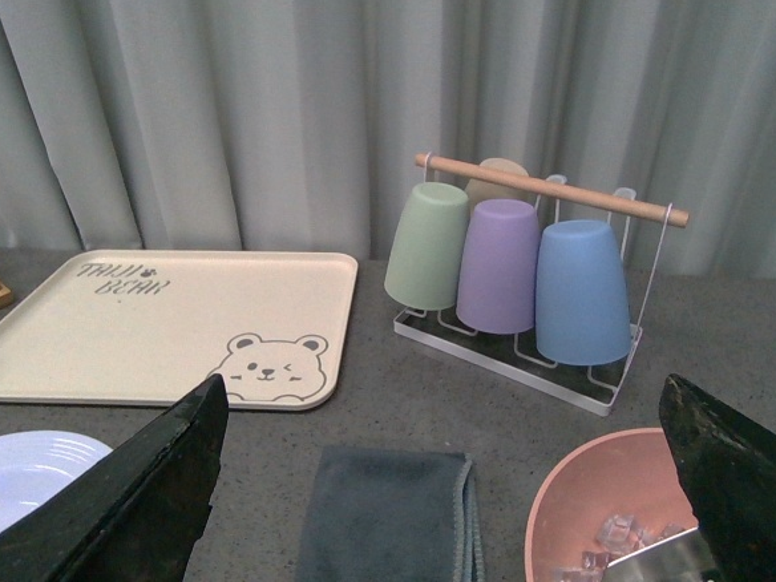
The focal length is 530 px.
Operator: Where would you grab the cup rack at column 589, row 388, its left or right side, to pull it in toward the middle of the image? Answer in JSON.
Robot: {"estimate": "left"}
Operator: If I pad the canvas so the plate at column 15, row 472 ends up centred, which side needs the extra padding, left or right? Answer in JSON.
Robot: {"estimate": "left"}
